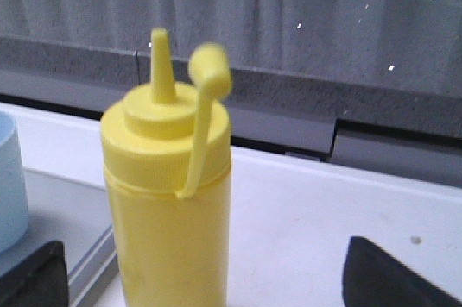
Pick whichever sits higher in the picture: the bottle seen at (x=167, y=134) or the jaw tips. The bottle seen at (x=167, y=134).
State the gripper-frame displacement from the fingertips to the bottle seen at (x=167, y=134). 2.0 cm left, 1.6 cm up, 7.1 cm forward.
